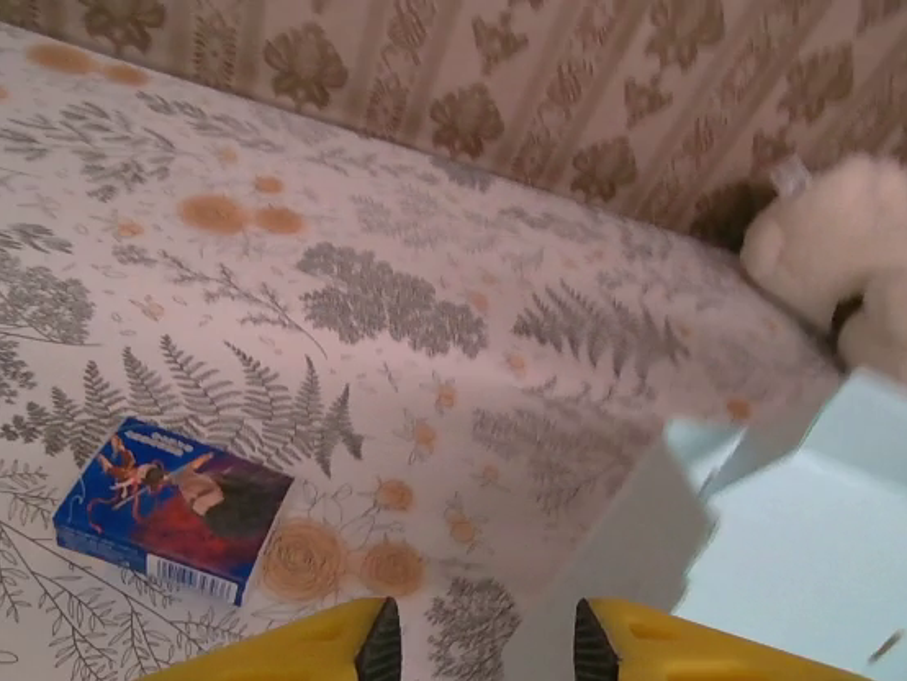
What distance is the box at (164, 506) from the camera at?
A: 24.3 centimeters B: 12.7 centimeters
A
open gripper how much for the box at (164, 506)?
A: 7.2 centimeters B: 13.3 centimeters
A
